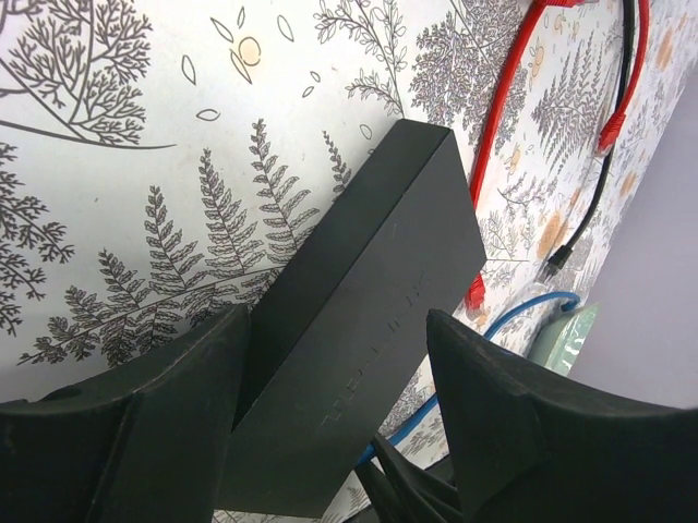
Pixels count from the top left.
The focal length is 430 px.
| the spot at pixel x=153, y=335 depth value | 12.9 cm |
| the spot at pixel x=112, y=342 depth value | 12.1 cm |
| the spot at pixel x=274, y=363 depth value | 14.2 cm |
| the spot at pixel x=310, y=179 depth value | 15.3 cm |
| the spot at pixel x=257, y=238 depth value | 14.5 cm |
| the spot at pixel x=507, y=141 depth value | 26.0 cm |
